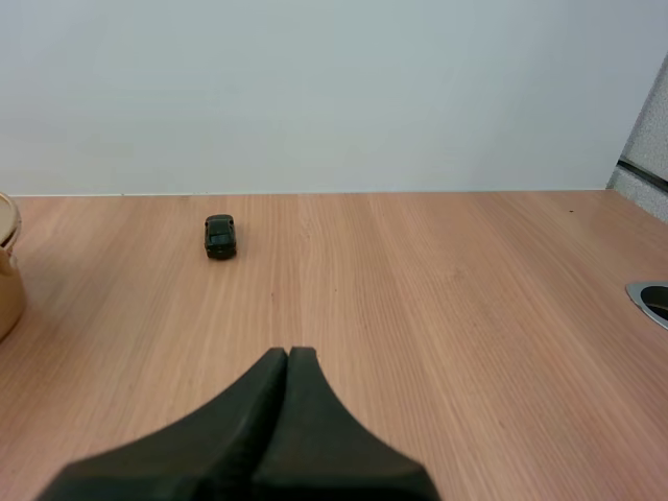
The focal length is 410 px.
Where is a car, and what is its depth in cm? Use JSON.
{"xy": [219, 227], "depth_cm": 38.3}
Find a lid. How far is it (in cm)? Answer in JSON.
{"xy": [7, 208], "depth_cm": 28.9}
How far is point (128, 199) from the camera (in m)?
0.46
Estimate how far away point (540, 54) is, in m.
0.43
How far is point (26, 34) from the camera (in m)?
0.37
